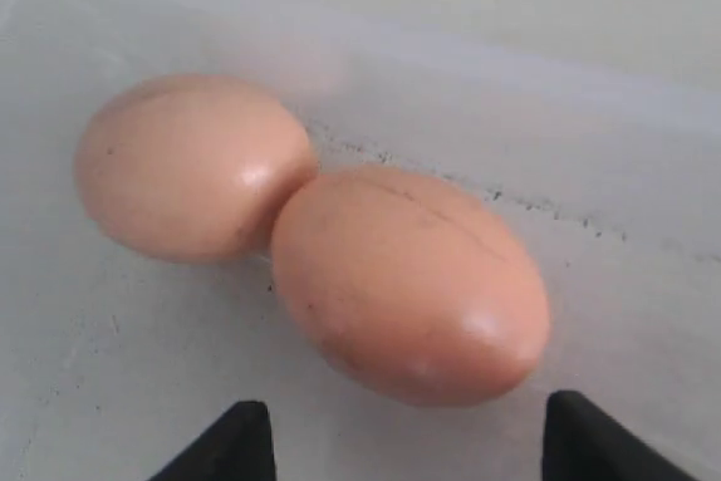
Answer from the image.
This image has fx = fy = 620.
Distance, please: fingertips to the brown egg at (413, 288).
3.5 cm

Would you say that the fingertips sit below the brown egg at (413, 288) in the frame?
yes

